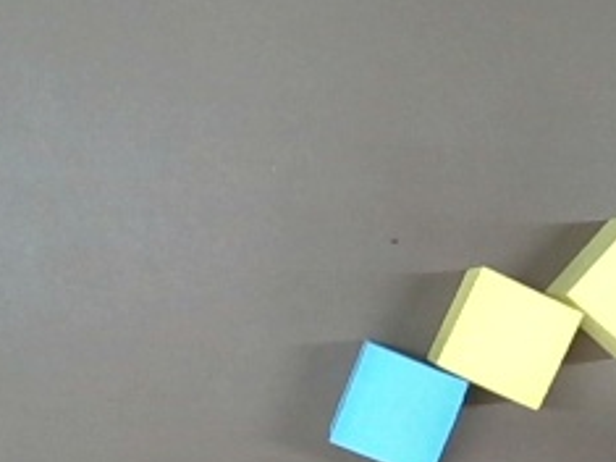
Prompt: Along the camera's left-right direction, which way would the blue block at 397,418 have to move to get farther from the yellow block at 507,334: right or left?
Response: left

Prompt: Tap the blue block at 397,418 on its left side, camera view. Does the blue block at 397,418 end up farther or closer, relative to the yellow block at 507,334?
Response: closer

